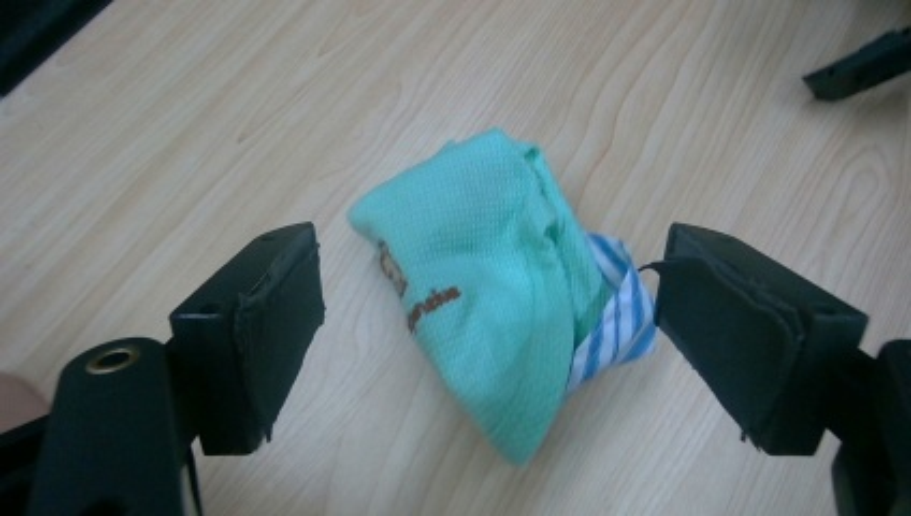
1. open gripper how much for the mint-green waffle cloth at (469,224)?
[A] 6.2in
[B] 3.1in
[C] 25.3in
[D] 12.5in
[B]
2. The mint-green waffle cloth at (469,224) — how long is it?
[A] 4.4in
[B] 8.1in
[A]
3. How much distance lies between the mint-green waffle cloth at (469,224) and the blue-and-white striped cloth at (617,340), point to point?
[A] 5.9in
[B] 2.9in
[B]
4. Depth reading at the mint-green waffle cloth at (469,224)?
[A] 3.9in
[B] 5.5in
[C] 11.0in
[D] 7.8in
[D]
